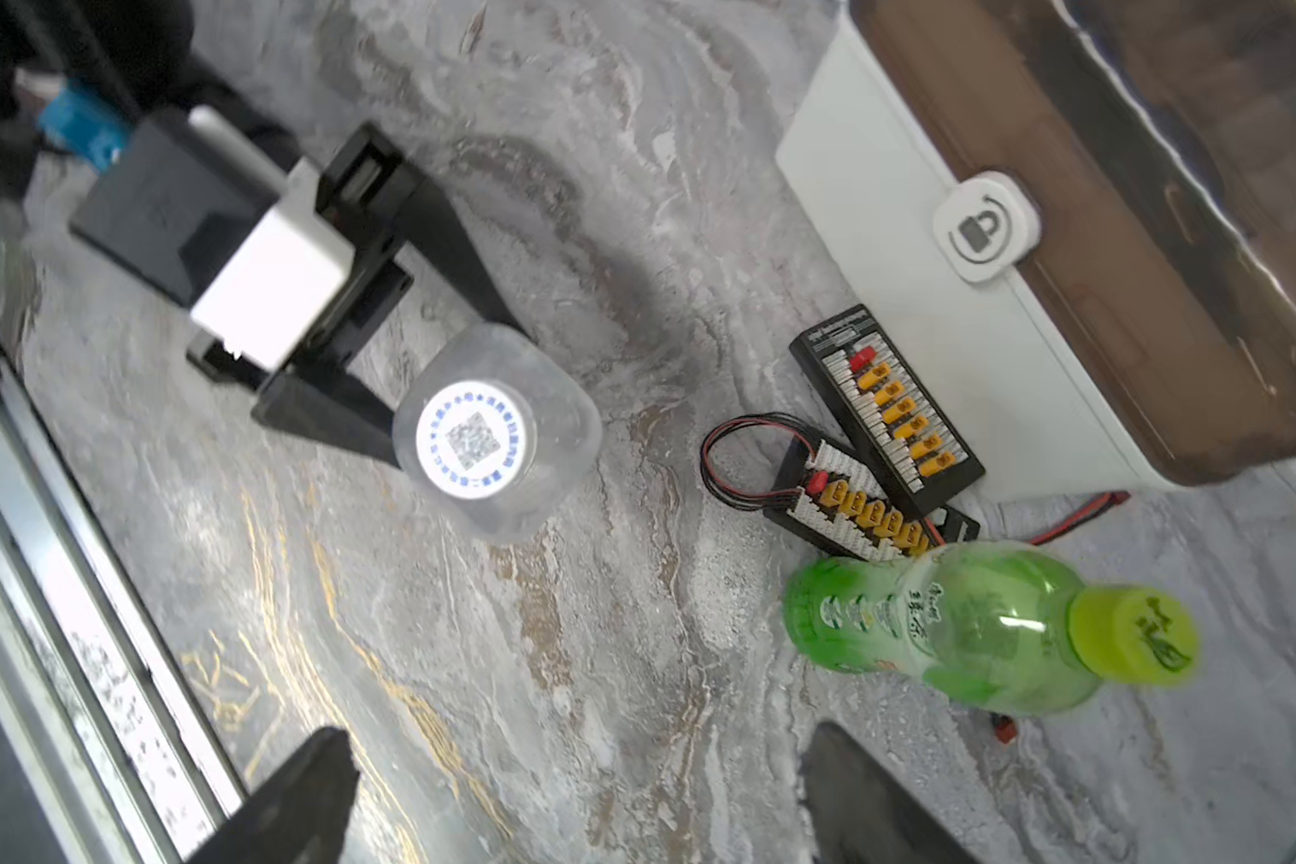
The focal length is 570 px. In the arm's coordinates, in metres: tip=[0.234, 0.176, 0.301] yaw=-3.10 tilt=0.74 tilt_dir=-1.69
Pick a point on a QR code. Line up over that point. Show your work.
QR code: at (474, 438)
Spot straight below the gripper: (519, 644)
Error right in the picture ≈ -0.023 m
Error up in the picture ≈ 0.062 m
Picture right, in the arm's axes = (cos(yaw), sin(yaw)) = (cos(-3.10), sin(-3.10)) = (-0.999, -0.042)
Picture up, in the arm's axes = (-sin(yaw), cos(yaw)) = (0.042, -0.999)
Move = error right × picture right + error up × picture up = -0.023 × (-0.999, -0.042) + 0.062 × (0.042, -0.999) = (0.026, -0.061) m
Target = tip + move = (0.234, 0.176) + (0.026, -0.061) = (0.260, 0.115) m
Distance to move = √(0.026² + (-0.061)²) = 0.066 m
Already lined up (within 0.02 m)? 0.066 ≥ 0.02, so no
